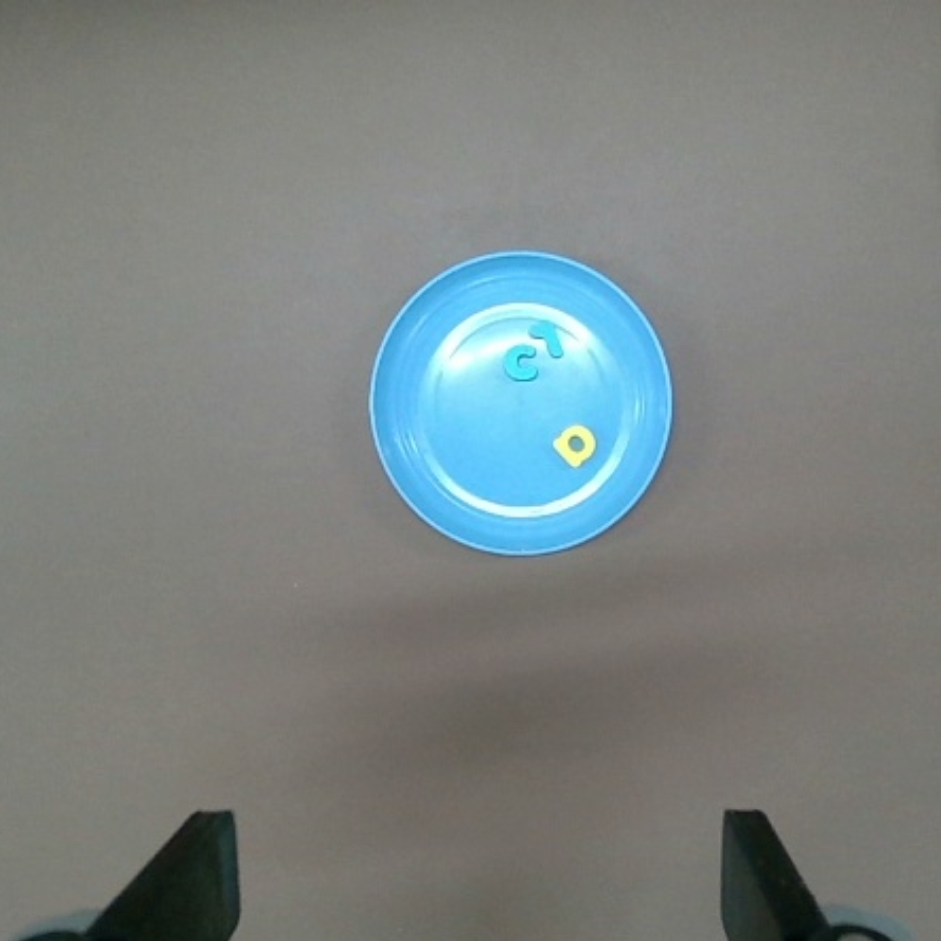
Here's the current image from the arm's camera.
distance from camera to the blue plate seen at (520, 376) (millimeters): 551
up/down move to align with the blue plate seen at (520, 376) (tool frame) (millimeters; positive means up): +123
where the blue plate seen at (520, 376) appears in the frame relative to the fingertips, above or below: above
